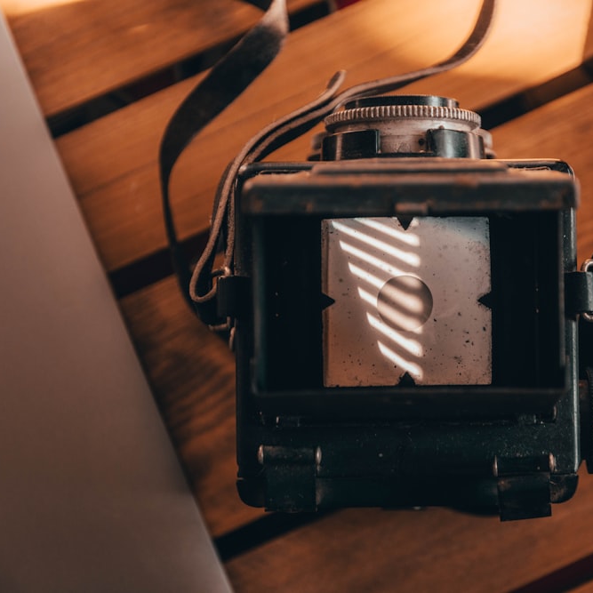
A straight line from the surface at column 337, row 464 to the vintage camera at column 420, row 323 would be 1.7 inches long.
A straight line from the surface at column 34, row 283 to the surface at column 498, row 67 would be 6.6 inches long.
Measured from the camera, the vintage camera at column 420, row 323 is 10.6 inches away.
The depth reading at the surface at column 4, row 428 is 13.3 inches.
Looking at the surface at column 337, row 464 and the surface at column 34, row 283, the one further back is the surface at column 34, row 283.
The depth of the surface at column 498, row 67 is 13.8 inches.
